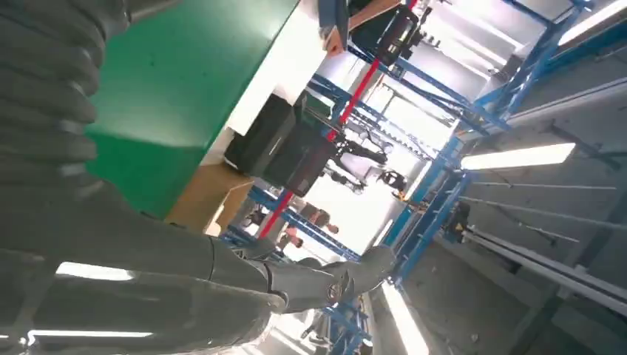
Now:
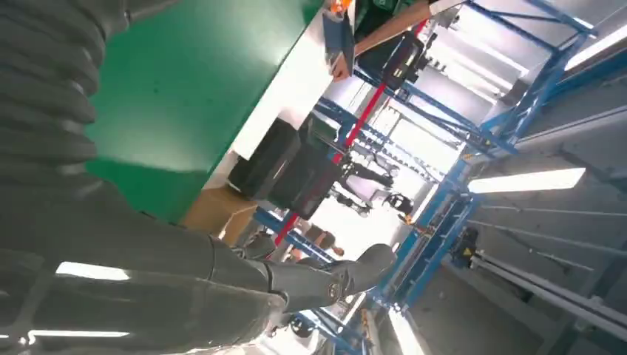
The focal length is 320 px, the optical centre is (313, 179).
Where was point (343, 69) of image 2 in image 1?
[337, 43]
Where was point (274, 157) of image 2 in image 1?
[270, 133]
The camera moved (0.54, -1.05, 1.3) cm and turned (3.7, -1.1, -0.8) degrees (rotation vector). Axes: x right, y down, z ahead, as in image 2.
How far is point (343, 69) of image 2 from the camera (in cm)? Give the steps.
In image 1: (337, 43)
Lens distortion: small
Without the rotation = (337, 43) rotated by (-3.7, 1.1, 0.8) degrees = (344, 67)
Parallax in y = 67 - 69 = -2 px, too small to triangulate
Depth by eye ≈ 126.5 cm
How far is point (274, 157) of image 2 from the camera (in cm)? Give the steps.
In image 1: (270, 133)
Lens distortion: small
Without the rotation = (270, 133) rotated by (-3.7, 1.1, 0.8) degrees = (277, 153)
Parallax in y = 153 - 157 = -4 px, too small to triangulate
Depth by eye ≈ 94.2 cm
